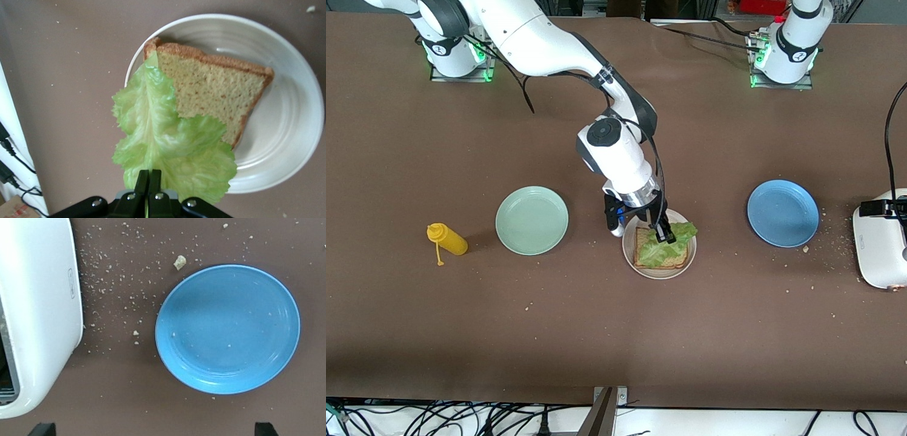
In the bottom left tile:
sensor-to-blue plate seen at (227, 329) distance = 0.475 m
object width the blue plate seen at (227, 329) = 0.197 m
